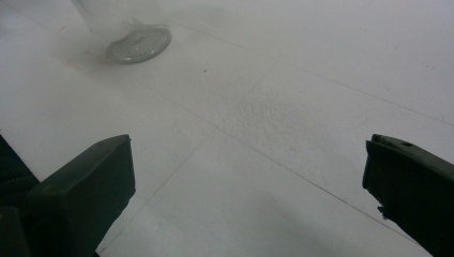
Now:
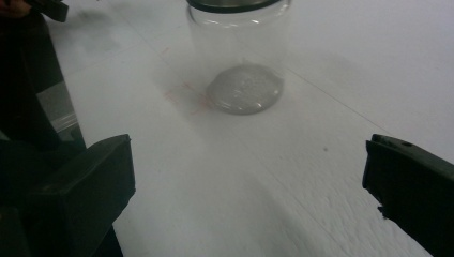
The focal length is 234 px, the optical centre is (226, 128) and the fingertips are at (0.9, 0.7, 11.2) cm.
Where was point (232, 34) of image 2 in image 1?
out of view
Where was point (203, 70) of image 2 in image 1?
[100, 36]
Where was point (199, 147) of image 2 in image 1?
[103, 94]
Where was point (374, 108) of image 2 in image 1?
[241, 36]
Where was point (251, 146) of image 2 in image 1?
[147, 82]
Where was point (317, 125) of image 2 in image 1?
[198, 56]
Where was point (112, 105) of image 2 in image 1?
[12, 82]
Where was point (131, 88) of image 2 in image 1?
[30, 65]
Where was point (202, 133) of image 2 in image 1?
[105, 83]
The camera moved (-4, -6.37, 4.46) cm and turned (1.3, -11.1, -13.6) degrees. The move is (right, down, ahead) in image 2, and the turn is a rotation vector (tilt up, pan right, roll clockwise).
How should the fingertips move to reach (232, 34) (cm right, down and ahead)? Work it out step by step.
Same point in image 1: out of view, so can't triangulate
Depth by eye: about 19.3 cm
Right of the camera = (x - centre x) * depth / focal length = (232 - 226) * 19.3 / 234 = 0.5 cm
Down from the camera = (y - centre y) * depth / focal length = (34 - 128) * 19.3 / 234 = -7.8 cm
From the fingertips = (right, down, depth) - fingertips = (0.5, -7.8, 19.3) - (0.9, 0.7, 11.2) = (-0.4, -8.5, 8.1) cm
Between the fingers? no
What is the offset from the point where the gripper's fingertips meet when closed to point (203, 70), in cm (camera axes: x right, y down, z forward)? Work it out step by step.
Same point in image 1: (100, 36)
Lens distortion: small
Corrected for the turn = (100, 36) rotated by (-1.3, 11.1, 13.6) degrees = (176, 28)
Shift in y = 28 - 70 = -42 px
Pixels from centre = 28 - 128 = -100 px
Depth = (focal length * move down - pixels from centre * move ahead) / shift = (234 * (-6.37) - (-100) * 4.46) / (-42) = (-1490.58 - (-446)) / (-42) = -1044.58 / (-42) = 24.9 cm
Right of the camera = (x - centre x) * depth / focal length = (203 - 226) * 24.9 / 234 = -2.4 cm
Down from the camera = (y - centre y) * depth / focal length = (70 - 128) * 24.9 / 234 = -6.2 cm
From the fingertips = (right, down, depth) - fingertips = (-2.4, -6.2, 24.9) - (0.9, 0.7, 11.2) = (-3.3, -6.9, 13.7) cm
Between the fingers? no
